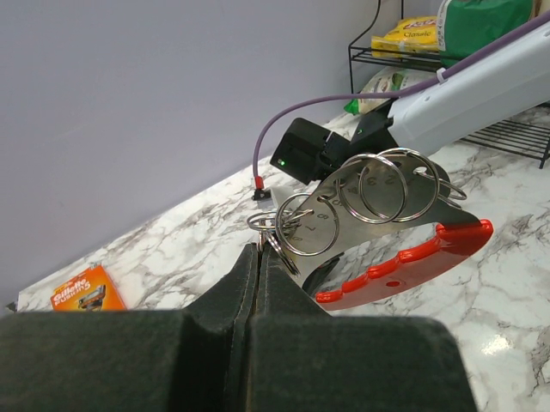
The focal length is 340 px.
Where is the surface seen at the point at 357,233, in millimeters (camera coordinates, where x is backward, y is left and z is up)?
(-131, -31, -9)

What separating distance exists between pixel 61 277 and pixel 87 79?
0.40 m

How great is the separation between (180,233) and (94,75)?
1.063 ft

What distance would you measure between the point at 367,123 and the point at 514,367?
1.046 feet

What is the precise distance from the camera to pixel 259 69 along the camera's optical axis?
27.95 inches

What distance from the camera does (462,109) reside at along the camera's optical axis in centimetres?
30.2

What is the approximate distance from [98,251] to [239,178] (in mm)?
342

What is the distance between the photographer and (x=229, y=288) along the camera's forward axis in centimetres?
9.5

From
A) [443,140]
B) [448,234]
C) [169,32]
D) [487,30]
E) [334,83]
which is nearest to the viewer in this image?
[448,234]

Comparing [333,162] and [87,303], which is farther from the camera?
[87,303]

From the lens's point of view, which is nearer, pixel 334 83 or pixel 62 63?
pixel 62 63

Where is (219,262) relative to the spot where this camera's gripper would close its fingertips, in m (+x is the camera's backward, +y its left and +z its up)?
(-0.453, 0.097, -0.074)

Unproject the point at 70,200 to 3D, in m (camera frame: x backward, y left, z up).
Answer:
(-0.650, 0.404, 0.019)

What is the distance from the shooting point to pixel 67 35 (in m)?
0.52

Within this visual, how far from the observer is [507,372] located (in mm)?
371

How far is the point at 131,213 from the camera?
0.73 meters

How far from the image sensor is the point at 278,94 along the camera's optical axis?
0.76m

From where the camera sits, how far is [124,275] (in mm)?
639

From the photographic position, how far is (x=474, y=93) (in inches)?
11.35

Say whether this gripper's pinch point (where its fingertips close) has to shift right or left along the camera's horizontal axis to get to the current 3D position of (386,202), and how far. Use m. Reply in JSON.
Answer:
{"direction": "right", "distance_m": 0.046}

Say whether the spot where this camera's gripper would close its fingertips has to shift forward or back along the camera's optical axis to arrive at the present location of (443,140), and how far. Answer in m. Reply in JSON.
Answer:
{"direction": "forward", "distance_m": 0.177}

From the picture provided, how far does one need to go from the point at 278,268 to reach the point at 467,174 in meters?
0.61

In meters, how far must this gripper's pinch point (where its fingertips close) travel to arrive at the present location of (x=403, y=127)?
0.25

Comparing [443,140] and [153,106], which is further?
[153,106]

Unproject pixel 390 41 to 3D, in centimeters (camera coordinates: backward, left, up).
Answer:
(-69.8, -23.7, 35.3)

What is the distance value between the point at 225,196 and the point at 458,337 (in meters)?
0.51

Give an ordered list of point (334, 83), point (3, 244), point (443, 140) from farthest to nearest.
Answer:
point (334, 83) → point (3, 244) → point (443, 140)
